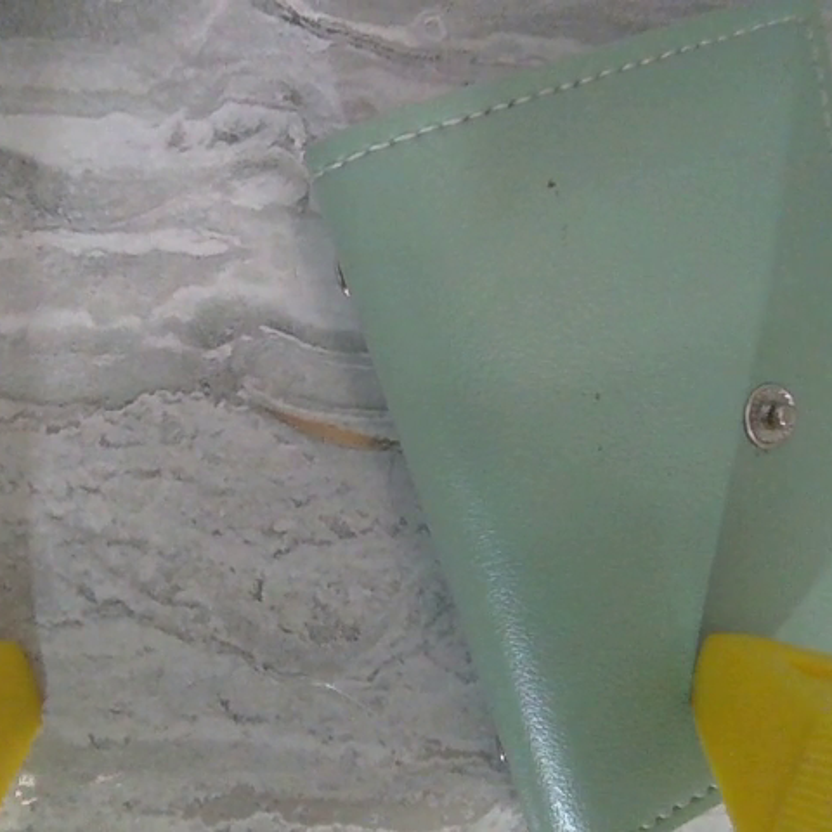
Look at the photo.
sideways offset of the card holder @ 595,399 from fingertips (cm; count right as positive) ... 3.0
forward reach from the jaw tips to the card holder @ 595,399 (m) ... 0.010
